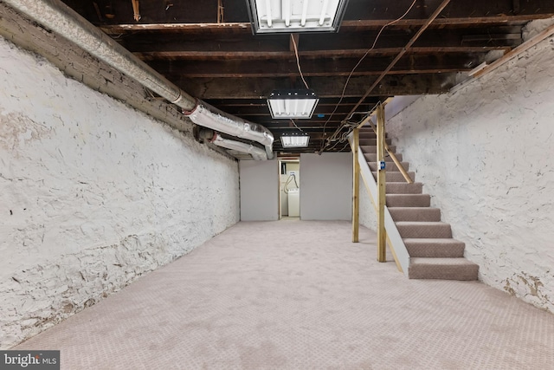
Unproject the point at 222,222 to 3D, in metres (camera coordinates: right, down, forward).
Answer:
(-1.22, 0.82, 5.30)

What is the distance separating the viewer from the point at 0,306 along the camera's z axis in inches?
50.3

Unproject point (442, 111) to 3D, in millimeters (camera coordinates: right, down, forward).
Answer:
(2034, -903, 2936)

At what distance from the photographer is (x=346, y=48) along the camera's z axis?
190cm

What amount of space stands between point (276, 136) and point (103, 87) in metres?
3.52

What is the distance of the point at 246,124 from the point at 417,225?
2.63 meters

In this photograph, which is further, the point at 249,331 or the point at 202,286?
the point at 202,286

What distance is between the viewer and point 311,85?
2590 millimetres

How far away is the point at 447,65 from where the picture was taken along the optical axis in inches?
87.2

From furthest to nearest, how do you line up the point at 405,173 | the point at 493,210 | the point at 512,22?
1. the point at 405,173
2. the point at 493,210
3. the point at 512,22

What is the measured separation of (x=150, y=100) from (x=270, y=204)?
4.95 metres

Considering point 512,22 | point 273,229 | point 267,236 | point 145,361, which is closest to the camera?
point 145,361

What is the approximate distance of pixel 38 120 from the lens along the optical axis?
1478 mm

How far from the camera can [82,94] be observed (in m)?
1.79

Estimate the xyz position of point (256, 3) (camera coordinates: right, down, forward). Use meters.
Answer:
(-0.10, -0.93, 1.23)

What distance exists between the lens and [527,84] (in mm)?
1842

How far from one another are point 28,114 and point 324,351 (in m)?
2.20

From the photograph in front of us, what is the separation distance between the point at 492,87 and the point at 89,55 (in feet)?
11.3

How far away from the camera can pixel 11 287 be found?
1327mm

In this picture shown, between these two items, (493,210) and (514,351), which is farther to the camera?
(493,210)

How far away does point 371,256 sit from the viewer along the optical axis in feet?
10.7

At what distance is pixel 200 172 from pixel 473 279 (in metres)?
3.83
